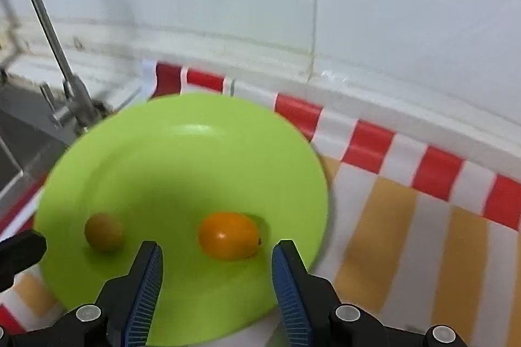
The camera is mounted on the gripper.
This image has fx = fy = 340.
Q1. Hey, how wide's the orange kumquat?
a) 3.9 cm
b) 2.7 cm
A1. a

Q2. Compute the depth of the orange kumquat in camera coordinates.
a) 19.3 cm
b) 60.1 cm
c) 34.0 cm
A2. a

Q3. For this image, determine the depth of the lime-green plate.
a) 51.0 cm
b) 27.7 cm
A3. b

Q4. What's the camera depth reading for the small brownish-yellow fruit?
a) 11.8 cm
b) 68.0 cm
c) 21.1 cm
d) 37.9 cm
A4. c

